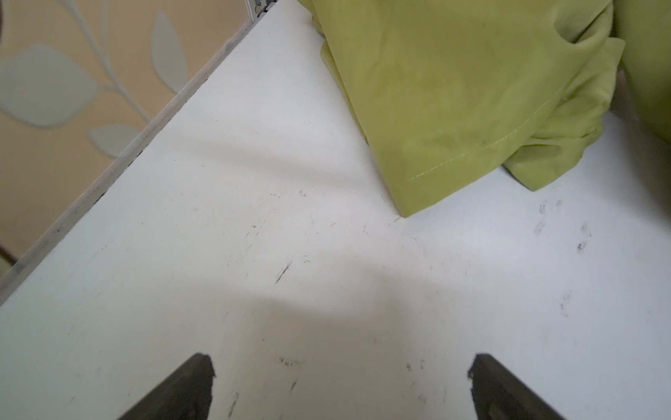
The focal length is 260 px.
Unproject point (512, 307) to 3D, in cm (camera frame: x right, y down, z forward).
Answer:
(9.7, 5.0, 13.9)

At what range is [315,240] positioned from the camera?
0.167 m

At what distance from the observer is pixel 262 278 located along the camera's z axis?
15.6 cm

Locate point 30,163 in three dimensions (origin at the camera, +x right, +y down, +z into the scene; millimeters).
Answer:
(-214, -30, 193)

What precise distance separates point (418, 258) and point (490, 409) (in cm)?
8.4

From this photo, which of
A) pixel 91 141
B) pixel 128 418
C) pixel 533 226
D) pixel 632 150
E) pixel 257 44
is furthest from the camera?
pixel 257 44

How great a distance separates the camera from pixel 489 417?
79mm

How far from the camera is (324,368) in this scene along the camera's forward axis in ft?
0.424

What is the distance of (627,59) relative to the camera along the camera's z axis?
17.8cm

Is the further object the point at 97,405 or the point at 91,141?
the point at 91,141

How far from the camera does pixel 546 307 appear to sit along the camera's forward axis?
0.138 meters

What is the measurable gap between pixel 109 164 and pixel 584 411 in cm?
36.1

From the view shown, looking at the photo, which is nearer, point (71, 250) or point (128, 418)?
point (128, 418)

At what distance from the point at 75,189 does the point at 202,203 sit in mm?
121

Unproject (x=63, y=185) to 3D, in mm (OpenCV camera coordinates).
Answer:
(-212, -17, 213)

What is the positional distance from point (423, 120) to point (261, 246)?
12.2 centimetres

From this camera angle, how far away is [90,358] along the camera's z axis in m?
0.139

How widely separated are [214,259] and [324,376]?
0.093m

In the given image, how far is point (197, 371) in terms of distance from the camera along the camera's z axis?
0.082 m

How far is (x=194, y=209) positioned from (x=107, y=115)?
12.6 cm

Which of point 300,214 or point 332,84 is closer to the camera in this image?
point 300,214

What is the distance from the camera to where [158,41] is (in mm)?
256

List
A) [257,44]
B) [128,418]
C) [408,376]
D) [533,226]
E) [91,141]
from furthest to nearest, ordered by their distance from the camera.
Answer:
[257,44] → [91,141] → [533,226] → [408,376] → [128,418]
